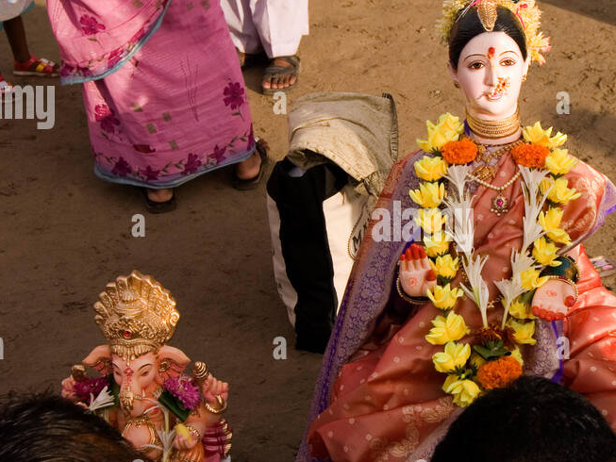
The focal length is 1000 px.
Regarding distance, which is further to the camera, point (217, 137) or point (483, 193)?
point (217, 137)

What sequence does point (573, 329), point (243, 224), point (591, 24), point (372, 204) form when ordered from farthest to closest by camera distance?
point (591, 24) → point (243, 224) → point (372, 204) → point (573, 329)

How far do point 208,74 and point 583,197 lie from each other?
2631 millimetres

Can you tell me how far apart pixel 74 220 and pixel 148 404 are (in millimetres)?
2573

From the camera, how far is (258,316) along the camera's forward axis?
4.91 meters

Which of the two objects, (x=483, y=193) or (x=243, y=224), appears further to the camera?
(x=243, y=224)

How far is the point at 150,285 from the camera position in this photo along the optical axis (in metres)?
3.32

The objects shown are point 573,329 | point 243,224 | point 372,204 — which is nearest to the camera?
point 573,329

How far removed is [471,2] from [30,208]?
3268 millimetres

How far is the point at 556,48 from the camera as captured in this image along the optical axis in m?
6.88

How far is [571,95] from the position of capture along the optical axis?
635cm

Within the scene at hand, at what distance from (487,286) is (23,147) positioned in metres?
3.94

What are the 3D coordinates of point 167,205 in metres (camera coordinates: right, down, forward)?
(-0.77, -0.14, 5.70)

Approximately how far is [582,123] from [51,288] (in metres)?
3.21

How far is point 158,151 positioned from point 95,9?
793mm

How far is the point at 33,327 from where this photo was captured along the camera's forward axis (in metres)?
4.95

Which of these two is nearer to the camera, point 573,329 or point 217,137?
point 573,329

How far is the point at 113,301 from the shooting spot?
10.8 ft

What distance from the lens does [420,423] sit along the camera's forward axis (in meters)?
3.23

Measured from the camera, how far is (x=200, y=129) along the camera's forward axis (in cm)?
556

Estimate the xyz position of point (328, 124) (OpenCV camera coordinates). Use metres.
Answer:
(0.09, -0.46, 4.39)

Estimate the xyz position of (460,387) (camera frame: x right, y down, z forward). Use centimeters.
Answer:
(49, 50, 317)

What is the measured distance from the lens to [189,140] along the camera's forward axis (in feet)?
18.2
